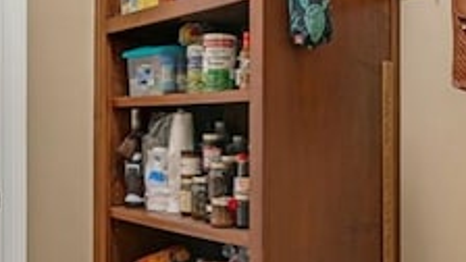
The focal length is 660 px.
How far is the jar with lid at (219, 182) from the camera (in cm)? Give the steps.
Edge pixels: (222, 158), (219, 198)
Physical size ≈ 11.6 cm
Apparent size = √((222 - 219)² + (198 - 158)²) = 40 px
Depth = focal length · physical size / apparent size = 660 · 11.6 / 40 = 191.4 cm
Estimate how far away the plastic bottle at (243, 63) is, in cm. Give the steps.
Edge pixels: (244, 31), (243, 89)
Physical size ≈ 16.6 cm
Apparent size = √((244 - 243)² + (89 - 31)²) = 58 px
Depth = focal length · physical size / apparent size = 660 · 16.6 / 58 = 188.9 cm
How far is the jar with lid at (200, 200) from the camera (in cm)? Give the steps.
Edge pixels: (200, 175), (200, 219)
Physical size ≈ 13.2 cm
Apparent size = 219 - 175 = 44 px
Depth = focal length · physical size / apparent size = 660 · 13.2 / 44 = 198.0 cm
